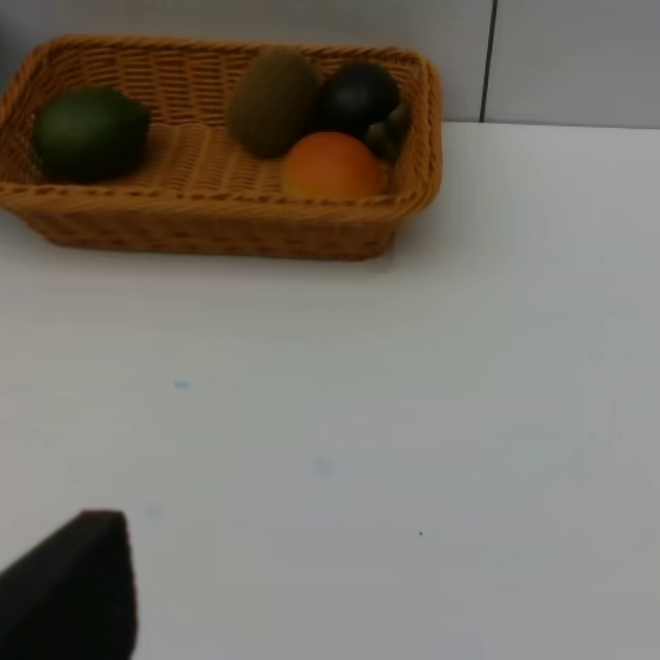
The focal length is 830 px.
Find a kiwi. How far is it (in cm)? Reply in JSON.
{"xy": [271, 109], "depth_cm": 65.5}
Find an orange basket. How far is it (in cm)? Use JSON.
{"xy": [200, 198], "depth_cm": 55.1}
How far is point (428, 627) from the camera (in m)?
0.420
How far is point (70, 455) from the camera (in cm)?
48.8
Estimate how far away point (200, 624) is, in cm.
42.0
